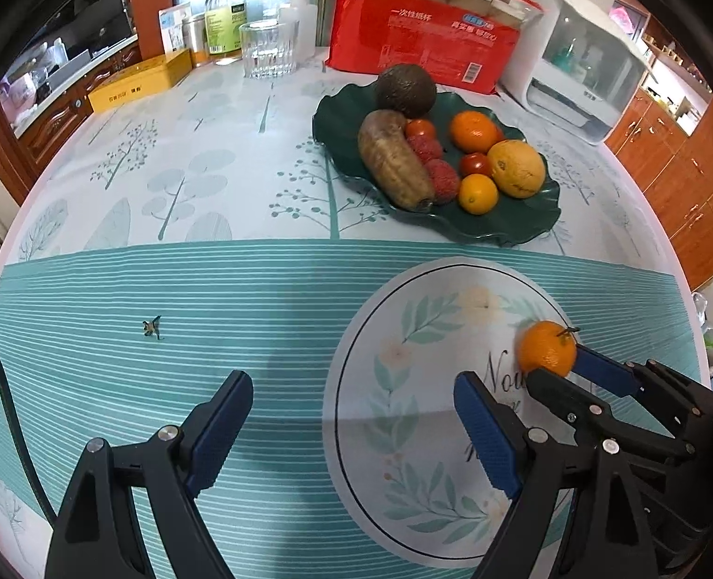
Q1. What distance separates the surface at (226, 530) from the camera? Measure in centimeters.
A1. It's roughly 9.7 cm from the lens.

Q2. What distance is there between the surface at (426, 62) and the surface at (456, 167)? Measure in centimeters.
A2. About 24.3 cm, straight-line.

Q3. Estimate the distance that separates the surface at (552, 259) and the surface at (577, 271). Measure in centimeters.
A3. It's about 3.5 cm.

Q4. Guess how far the surface at (552, 259) is from the lens. Measure in centimeters.
A4. 20.9 cm from the camera.

Q5. Estimate, in the real 3D scene, the distance from the surface at (333, 363) to the surface at (425, 187). Measure in centimeters.
A5. I get 11.2 cm.

Q6. Looking at this photo, what's the depth of the surface at (425, 187)? Measure in centimeters.
A6. 15.6 cm.

Q7. Give me the range from the camera to the surface at (456, 167). Measure in centimeters.
A7. Somewhere near 23.2 cm.

